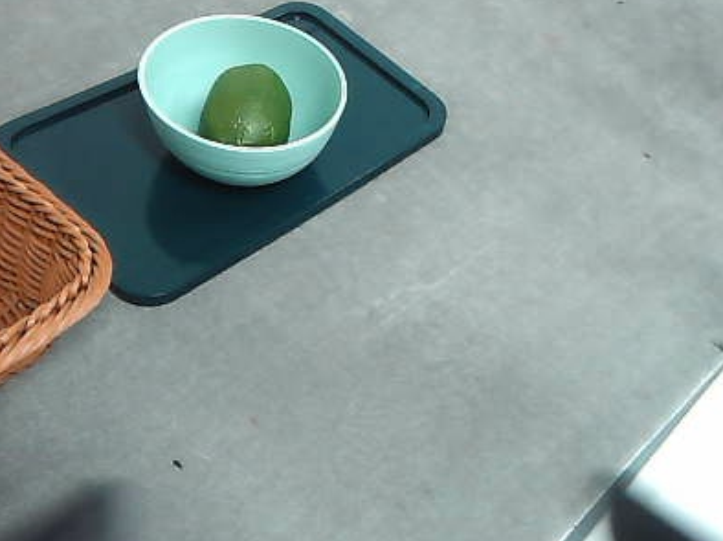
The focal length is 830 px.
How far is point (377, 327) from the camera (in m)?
0.472
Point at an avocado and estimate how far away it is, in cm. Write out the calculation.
Location: (246, 105)
Edge pixels: (204, 105), (290, 105)
Size in pixels = 290 − 204 = 86 px
Physical size ≈ 5.2 cm
Distance from the camera = focal length × physical size ÷ size in pixels = 830 × 5.2 ÷ 86 = 50.2 cm
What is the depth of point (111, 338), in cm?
44.2
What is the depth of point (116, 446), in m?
0.407
